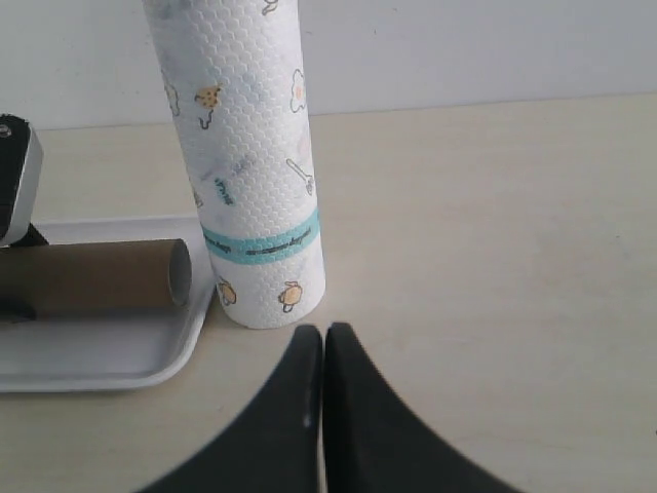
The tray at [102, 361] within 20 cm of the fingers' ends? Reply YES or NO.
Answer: NO
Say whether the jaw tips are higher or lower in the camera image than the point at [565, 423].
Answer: higher
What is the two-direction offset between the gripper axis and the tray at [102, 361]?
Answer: 15.3 cm to the left, 13.9 cm down
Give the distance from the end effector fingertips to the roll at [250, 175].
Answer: 19.1 cm
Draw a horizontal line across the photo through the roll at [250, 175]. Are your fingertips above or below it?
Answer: below
